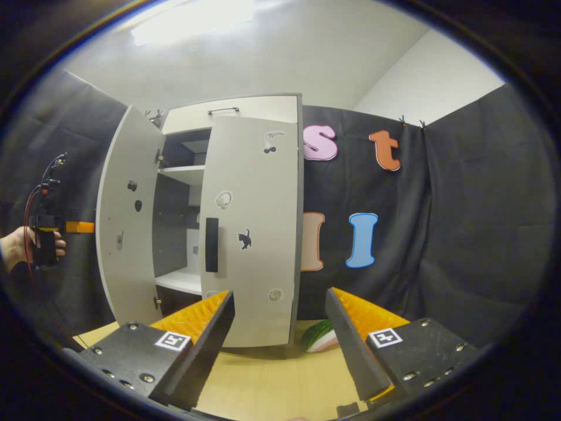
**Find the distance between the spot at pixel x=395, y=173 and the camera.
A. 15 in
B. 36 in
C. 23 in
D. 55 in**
B. 36 in

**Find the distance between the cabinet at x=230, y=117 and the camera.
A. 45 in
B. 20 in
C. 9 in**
B. 20 in

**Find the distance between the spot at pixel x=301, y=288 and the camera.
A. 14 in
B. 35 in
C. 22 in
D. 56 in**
B. 35 in

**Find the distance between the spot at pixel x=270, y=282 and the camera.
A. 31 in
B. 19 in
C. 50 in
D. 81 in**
B. 19 in

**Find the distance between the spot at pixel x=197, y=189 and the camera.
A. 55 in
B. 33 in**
B. 33 in

